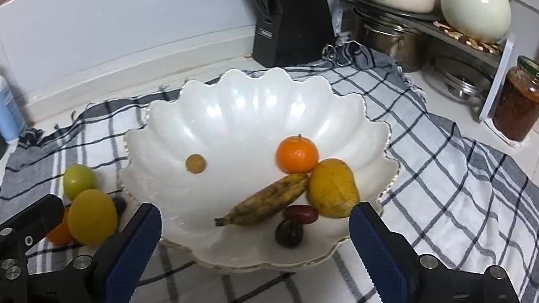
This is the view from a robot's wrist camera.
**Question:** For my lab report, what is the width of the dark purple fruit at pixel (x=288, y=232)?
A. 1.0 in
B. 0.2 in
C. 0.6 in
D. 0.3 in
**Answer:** A. 1.0 in

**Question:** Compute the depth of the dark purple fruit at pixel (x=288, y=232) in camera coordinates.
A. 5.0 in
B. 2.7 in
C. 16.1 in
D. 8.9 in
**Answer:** D. 8.9 in

